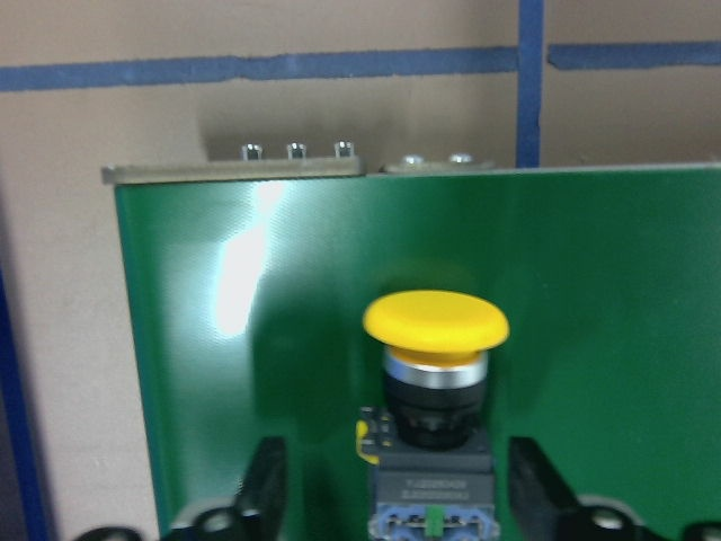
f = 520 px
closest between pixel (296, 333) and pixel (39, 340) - pixel (296, 333)
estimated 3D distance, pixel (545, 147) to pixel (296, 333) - 0.135 m
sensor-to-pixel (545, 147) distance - 0.223 m
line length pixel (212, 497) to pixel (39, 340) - 0.125 m
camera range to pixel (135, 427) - 0.250 m
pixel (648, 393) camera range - 0.172 m
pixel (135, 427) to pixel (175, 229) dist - 0.135 m
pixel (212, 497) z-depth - 0.181 m
